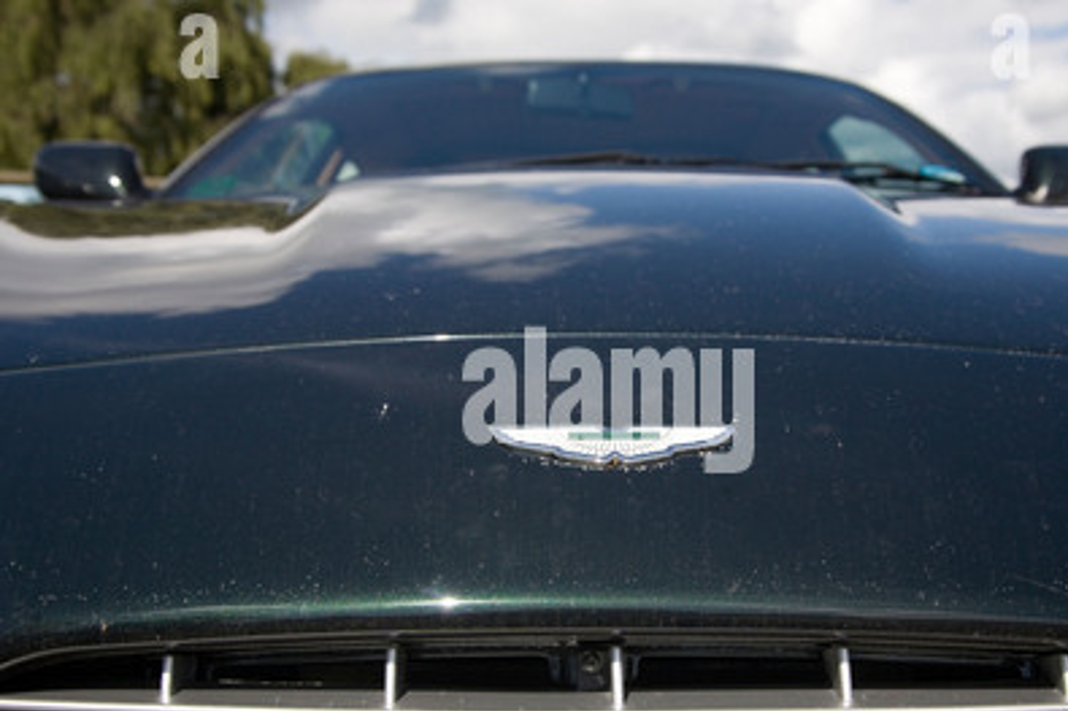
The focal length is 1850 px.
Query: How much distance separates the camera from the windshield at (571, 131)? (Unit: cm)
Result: About 310.7 cm
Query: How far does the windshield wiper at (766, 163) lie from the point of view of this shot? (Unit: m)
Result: About 2.918 m
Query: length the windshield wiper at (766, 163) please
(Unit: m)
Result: About 0.757 m
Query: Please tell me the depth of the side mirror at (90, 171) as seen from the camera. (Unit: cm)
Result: About 299.6 cm
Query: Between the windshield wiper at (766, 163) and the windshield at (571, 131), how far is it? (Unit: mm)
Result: About 373 mm
